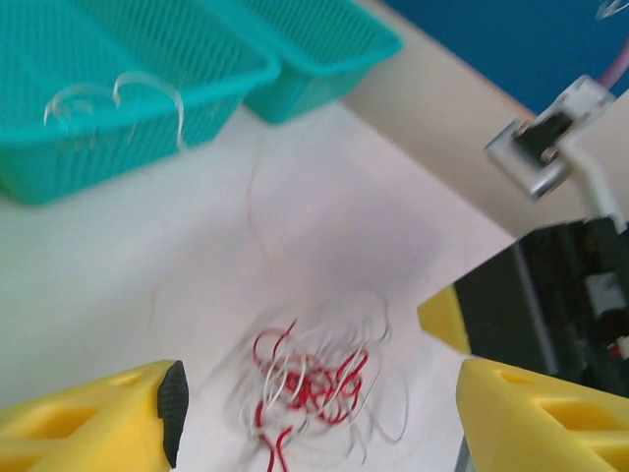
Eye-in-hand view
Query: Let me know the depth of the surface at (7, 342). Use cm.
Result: about 23.3 cm
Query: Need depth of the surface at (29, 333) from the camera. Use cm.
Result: about 24.1 cm
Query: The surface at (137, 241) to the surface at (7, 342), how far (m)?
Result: about 0.107 m
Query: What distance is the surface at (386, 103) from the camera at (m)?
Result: about 0.619 m
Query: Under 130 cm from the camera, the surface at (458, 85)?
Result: yes
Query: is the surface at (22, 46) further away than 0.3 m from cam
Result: yes
